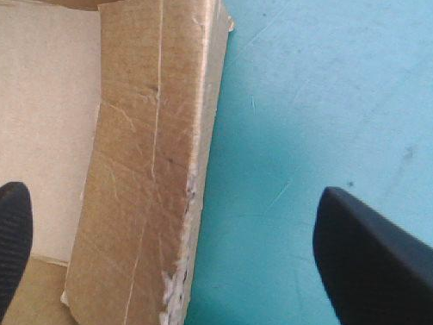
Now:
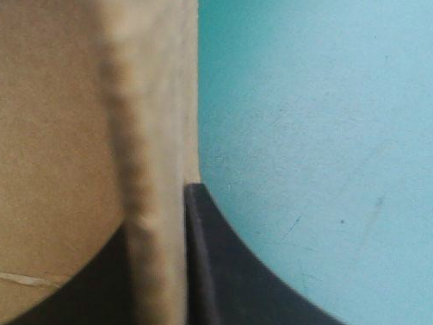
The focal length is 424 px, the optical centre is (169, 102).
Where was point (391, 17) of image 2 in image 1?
out of view
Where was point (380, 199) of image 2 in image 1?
[408, 151]
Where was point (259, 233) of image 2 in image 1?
[230, 203]
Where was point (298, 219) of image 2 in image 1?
[285, 183]
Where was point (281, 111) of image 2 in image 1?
[261, 19]
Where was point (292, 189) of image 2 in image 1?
[277, 140]
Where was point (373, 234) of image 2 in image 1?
[392, 201]
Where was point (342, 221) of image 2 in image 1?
[348, 185]
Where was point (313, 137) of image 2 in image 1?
[311, 59]
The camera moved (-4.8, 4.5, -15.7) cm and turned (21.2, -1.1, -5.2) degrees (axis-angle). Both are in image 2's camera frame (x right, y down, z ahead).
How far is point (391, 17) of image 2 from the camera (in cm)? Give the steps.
In image 1: out of view, so can't triangulate
Depth: about 44.1 cm
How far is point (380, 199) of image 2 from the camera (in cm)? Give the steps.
In image 1: (408, 151)
Lens distortion: small
With the camera's turn undone = (408, 151) rotated by (-21.2, 1.1, 5.2) degrees = (438, 354)
Parallax in y = 354 - 199 = 155 px
Pixels from centre = 354 - 102 = 252 px
Depth = (focal length * move down - pixels from centre * move ahead) / parallax = (424 * 4.5 - 252 * (-15.7)) / 155 = (1908 - (-3956.4)) / 155 = 5864.4 / 155 = 37.8 cm
